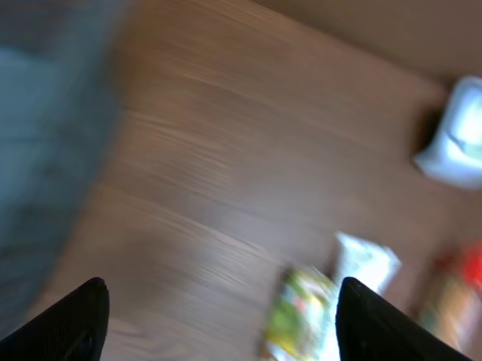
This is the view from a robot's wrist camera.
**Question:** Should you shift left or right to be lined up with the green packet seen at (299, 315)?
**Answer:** Right.

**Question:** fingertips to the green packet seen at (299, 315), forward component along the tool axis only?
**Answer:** 23.5 cm.

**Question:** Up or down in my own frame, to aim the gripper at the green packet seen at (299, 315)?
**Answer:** Down.

